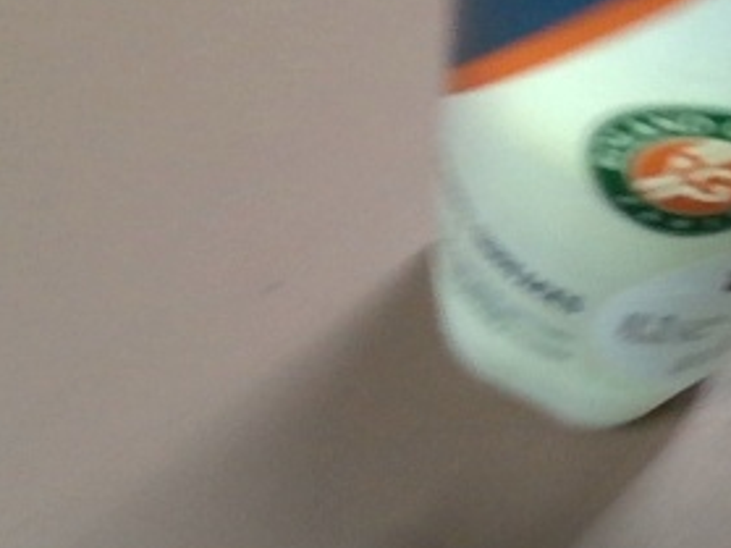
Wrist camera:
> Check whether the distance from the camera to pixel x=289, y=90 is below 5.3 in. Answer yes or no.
no
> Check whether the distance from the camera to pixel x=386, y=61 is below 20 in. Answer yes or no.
yes
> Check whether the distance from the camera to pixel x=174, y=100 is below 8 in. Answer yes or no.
no
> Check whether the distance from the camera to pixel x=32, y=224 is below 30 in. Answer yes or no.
yes
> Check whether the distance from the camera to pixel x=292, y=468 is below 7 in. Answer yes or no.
no
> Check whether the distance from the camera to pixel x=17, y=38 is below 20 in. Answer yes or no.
yes
